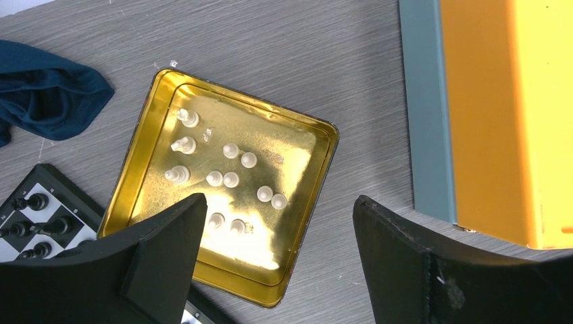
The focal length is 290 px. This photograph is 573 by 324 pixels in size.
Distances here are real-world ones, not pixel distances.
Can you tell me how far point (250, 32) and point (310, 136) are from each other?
0.127 m

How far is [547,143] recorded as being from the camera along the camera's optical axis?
154 mm

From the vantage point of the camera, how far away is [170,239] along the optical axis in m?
0.104

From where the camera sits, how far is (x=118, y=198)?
0.259 metres

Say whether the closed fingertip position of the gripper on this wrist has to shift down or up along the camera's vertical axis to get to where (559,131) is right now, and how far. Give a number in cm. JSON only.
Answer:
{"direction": "up", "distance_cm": 3.6}

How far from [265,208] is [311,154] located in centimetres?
7.2

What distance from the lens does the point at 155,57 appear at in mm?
306

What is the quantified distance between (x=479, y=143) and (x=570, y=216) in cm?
6.0

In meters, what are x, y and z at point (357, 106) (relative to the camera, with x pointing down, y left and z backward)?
(-0.062, -0.077, -0.303)

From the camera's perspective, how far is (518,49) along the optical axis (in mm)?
156

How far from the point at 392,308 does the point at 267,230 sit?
0.682 feet

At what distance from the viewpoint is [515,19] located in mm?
157

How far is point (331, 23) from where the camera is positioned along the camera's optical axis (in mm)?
305

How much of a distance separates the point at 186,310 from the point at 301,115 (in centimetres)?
21.7

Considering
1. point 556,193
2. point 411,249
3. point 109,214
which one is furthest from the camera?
point 109,214

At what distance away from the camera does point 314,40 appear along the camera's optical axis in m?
0.305

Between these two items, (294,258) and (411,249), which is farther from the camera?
(294,258)

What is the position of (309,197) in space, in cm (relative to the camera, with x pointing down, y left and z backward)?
(3.2, -2.7, -29.7)

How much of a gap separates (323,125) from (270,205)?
0.096 meters

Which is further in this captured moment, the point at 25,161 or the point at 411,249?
the point at 25,161

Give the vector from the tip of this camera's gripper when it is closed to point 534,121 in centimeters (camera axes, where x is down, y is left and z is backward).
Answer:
(-4.1, -13.7, -0.4)

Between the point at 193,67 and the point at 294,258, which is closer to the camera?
the point at 294,258

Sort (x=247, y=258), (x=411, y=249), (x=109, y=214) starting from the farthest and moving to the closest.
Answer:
1. (x=247, y=258)
2. (x=109, y=214)
3. (x=411, y=249)

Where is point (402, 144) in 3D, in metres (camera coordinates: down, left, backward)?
(-0.022, -0.124, -0.302)

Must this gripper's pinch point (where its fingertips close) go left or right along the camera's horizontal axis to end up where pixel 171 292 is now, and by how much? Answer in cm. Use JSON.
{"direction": "left", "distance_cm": 3.7}

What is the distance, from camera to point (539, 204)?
153mm

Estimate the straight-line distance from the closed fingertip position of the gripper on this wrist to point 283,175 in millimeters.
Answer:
149
